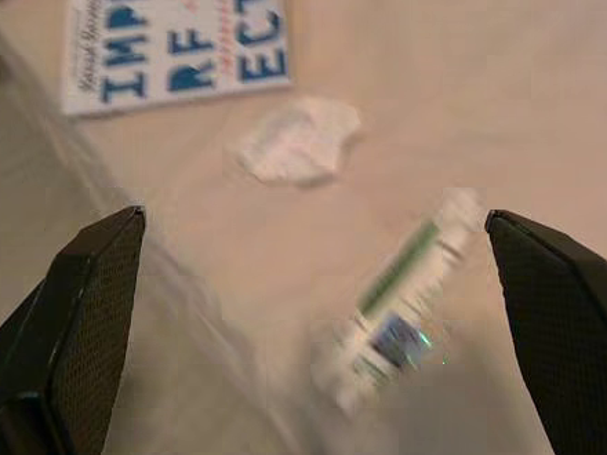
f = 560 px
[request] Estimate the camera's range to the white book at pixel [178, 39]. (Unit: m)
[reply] approximately 0.457 m
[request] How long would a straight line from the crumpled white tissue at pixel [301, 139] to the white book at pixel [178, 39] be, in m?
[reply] approximately 0.147 m
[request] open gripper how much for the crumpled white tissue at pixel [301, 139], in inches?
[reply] approximately 3.1 in
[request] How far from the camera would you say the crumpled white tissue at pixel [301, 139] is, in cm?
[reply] approximately 38.4 cm
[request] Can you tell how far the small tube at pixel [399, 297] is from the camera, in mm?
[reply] approximately 302 mm
